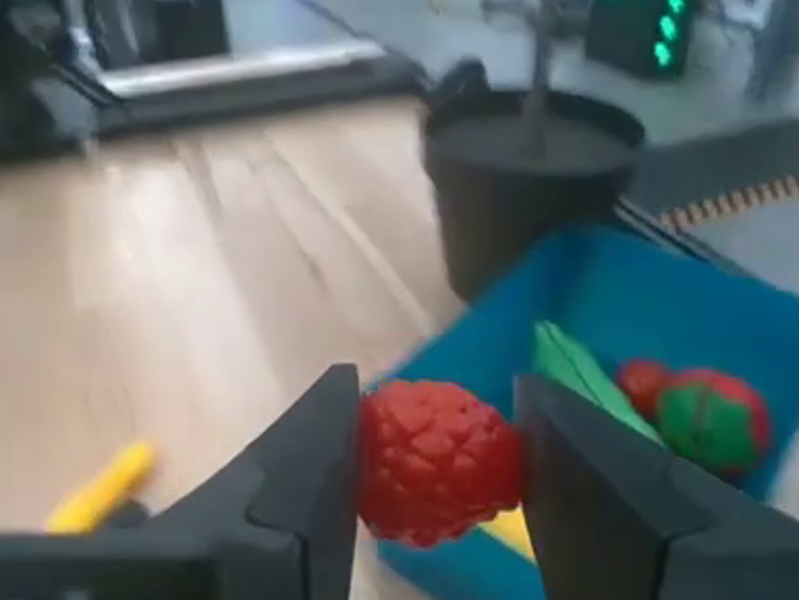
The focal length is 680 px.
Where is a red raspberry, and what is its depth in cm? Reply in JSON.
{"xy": [441, 445], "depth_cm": 9.9}
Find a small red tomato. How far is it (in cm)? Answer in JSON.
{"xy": [642, 374], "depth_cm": 30.3}
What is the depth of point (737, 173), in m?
2.464
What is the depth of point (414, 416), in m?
0.100
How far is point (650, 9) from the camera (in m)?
3.150
